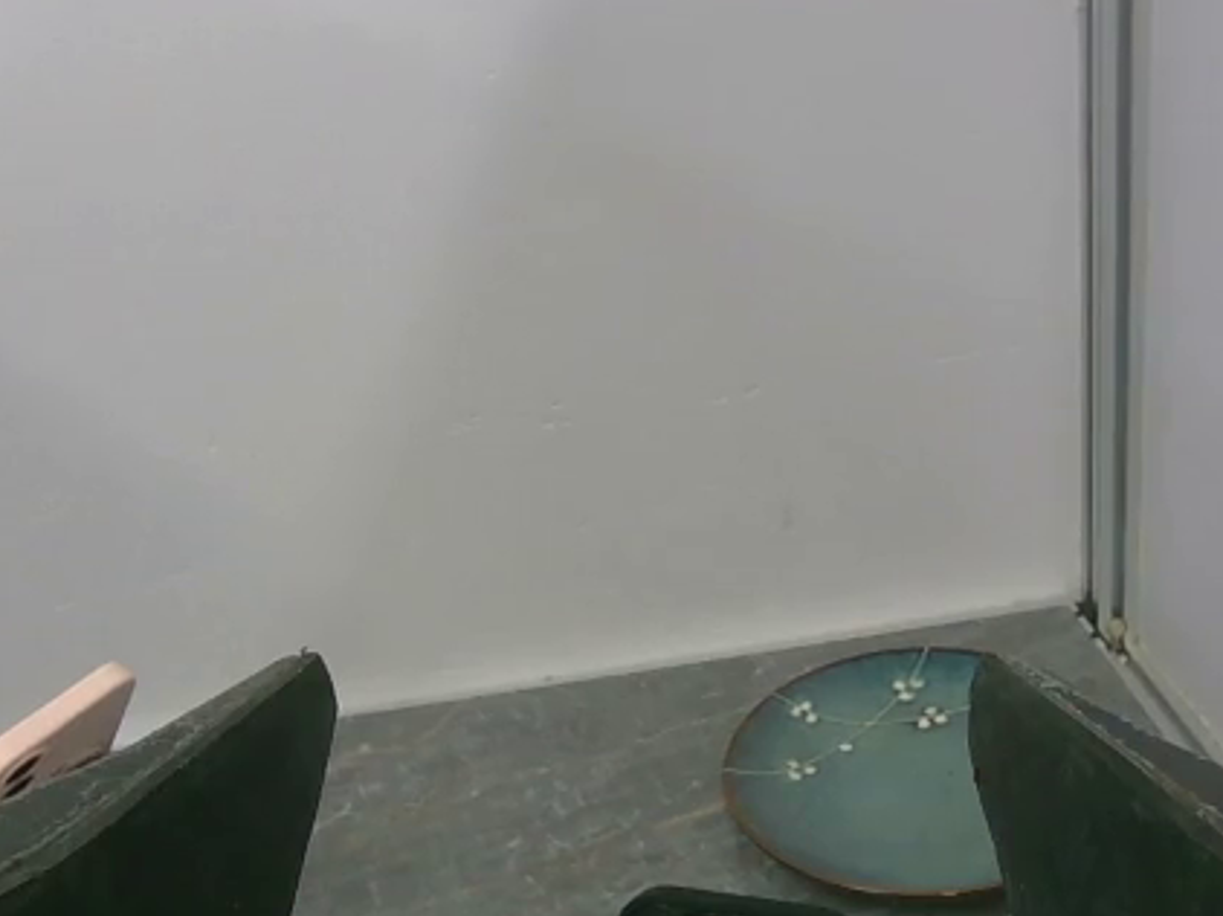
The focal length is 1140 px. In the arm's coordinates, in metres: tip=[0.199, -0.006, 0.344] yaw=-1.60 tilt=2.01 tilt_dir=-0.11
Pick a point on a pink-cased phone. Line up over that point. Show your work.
Pink-cased phone: pixel (71, 729)
Going straight down, the gripper lands: below the image
Gap right in the image ≈ -0.268 m
Gap up in the image ≈ 0.265 m
Image right, in the arm's axes = (cos(yaw), sin(yaw)) = (cos(-1.60), sin(-1.60)) = (-0.029, -1.000)
Image up, in the arm's axes = (-sin(yaw), cos(yaw)) = (1.000, -0.029)
Move = gap right × image right + gap up × image up = -0.268 × (-0.029, -1.000) + 0.265 × (1.000, -0.029) = (0.273, 0.260) m
New position = tip + move = (0.199, -0.006) + (0.273, 0.260) = (0.472, 0.254) m
Length of the move = √(0.273² + 0.260²) = 0.377 m
Lined up already (within 0.02 m)? 0.377 ≥ 0.02, so no
